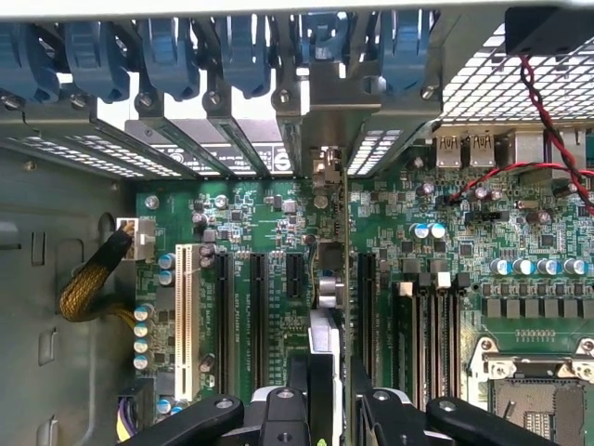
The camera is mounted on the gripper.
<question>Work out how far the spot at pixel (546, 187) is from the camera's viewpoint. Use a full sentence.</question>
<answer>In camera coordinates, the spot at pixel (546, 187) has a depth of 0.208 meters.</answer>
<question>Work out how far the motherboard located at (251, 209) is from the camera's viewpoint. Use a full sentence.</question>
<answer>In camera coordinates, the motherboard located at (251, 209) has a depth of 0.215 meters.</answer>
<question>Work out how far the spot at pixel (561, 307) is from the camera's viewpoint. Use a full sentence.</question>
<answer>In camera coordinates, the spot at pixel (561, 307) has a depth of 0.200 meters.</answer>
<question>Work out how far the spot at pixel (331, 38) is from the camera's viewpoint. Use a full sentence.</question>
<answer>In camera coordinates, the spot at pixel (331, 38) has a depth of 0.095 meters.</answer>
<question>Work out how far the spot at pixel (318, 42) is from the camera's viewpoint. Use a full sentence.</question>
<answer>In camera coordinates, the spot at pixel (318, 42) has a depth of 0.096 meters.</answer>
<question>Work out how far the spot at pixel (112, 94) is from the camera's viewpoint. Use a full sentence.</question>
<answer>In camera coordinates, the spot at pixel (112, 94) has a depth of 0.102 meters.</answer>
